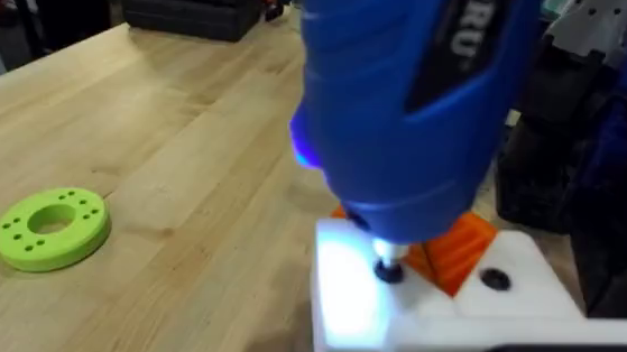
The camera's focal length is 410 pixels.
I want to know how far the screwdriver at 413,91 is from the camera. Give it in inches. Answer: 3.9in
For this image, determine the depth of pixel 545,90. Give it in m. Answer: 0.395m
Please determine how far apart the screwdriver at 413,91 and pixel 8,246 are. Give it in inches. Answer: 14.2in
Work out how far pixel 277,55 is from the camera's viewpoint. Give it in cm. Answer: 73.9cm
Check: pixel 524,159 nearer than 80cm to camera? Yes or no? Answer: Yes
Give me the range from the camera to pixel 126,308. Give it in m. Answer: 0.312m
